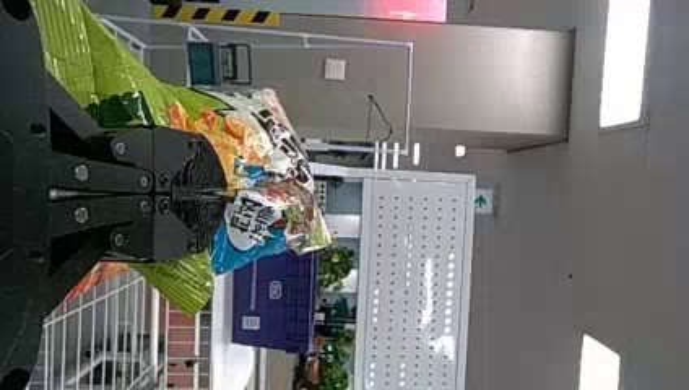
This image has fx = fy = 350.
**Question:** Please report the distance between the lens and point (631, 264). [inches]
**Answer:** 68.6 inches from the camera.

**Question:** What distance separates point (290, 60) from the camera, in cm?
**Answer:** It's about 227.0 centimeters away.

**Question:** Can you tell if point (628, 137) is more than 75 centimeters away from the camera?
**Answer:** yes

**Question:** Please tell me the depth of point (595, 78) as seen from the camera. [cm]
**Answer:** It's roughly 207.1 centimeters from the lens.

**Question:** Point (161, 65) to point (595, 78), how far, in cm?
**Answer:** I'd say 268.8 centimeters.

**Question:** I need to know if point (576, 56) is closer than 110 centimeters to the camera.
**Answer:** no

